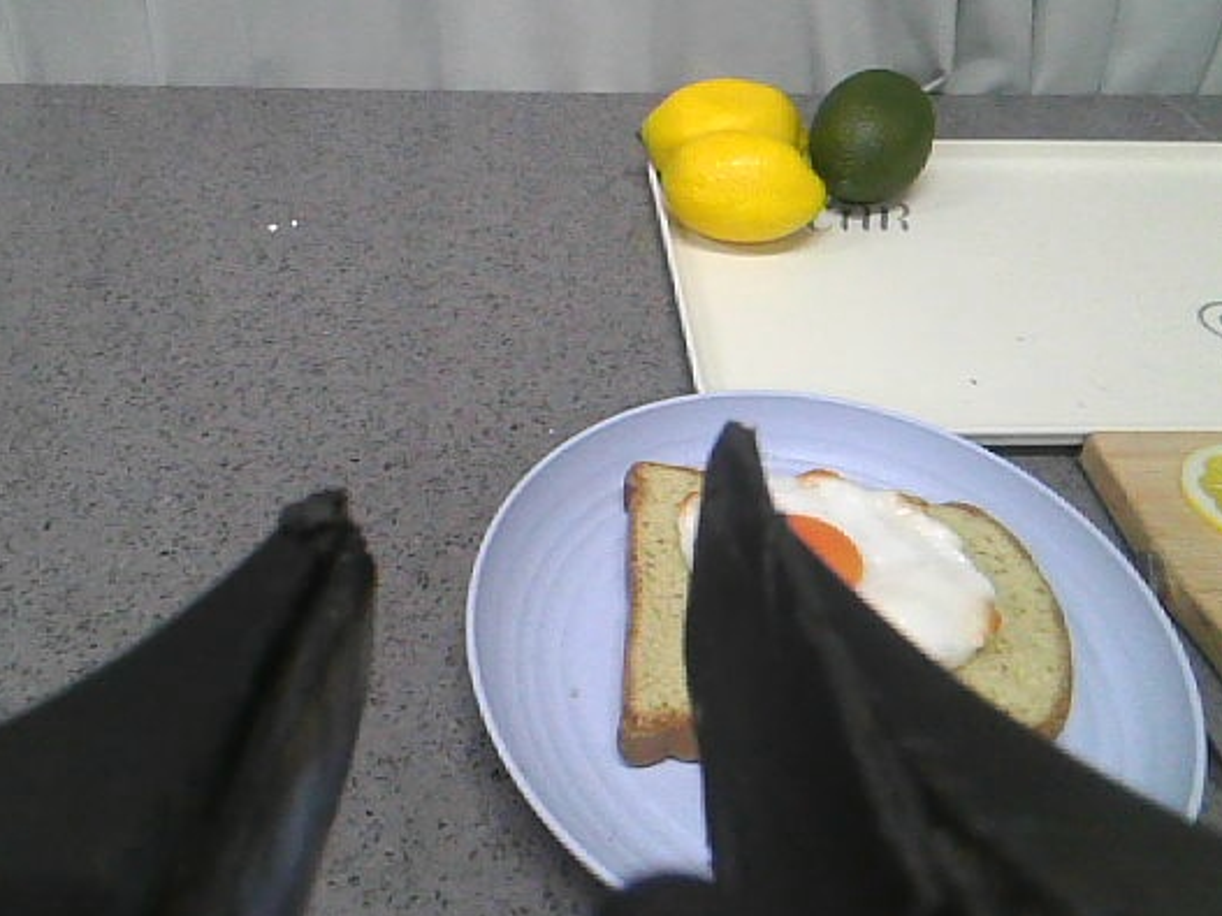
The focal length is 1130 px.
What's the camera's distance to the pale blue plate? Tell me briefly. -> Estimated at 36.6 cm.
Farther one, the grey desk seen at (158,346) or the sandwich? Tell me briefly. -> It would be the grey desk.
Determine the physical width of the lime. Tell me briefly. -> 6.5 cm
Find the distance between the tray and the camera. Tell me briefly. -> Roughly 56.6 cm from the viewpoint.
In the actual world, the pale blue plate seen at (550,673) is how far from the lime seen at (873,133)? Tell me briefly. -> They're about 36.3 cm apart.
